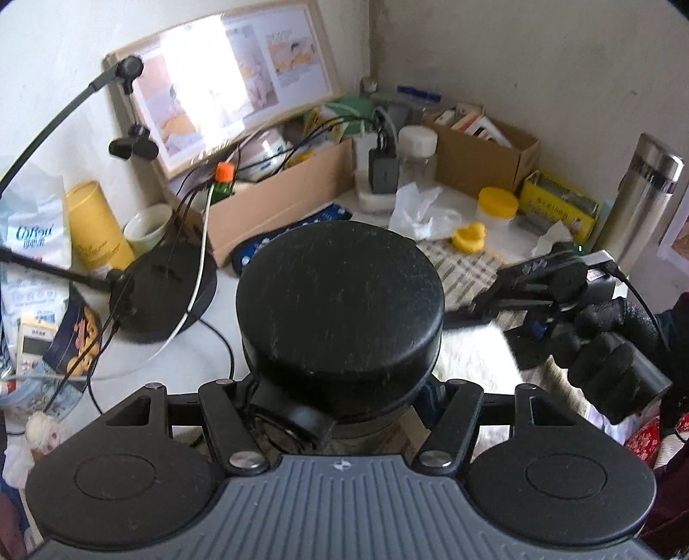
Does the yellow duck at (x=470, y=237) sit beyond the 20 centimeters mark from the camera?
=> Yes
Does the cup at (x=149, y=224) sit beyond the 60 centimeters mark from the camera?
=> No
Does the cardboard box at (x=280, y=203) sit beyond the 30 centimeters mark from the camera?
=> Yes
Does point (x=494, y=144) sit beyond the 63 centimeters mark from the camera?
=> No
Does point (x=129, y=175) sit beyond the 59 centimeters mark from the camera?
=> No
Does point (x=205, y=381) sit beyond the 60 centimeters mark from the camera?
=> No
